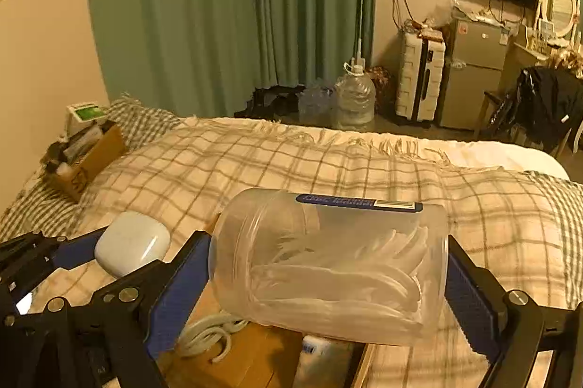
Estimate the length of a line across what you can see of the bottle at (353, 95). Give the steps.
Physical size ≈ 24.4 cm
Edge pixels: (335, 95), (375, 97)
Size in the image = √((375 - 335)² + (97 - 95)²) = 40 px
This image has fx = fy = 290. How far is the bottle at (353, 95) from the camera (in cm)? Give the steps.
Depth = focal length × physical size / size in the image = 290 × 24.4 / 40 = 176.9 cm
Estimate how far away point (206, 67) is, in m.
1.551
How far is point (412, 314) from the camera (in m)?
0.087
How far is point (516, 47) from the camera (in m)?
1.702
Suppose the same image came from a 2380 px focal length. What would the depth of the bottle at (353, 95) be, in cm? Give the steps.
Depth = focal length × physical size / size in the image = 2380 × 24.4 / 40 = 1451.8 cm
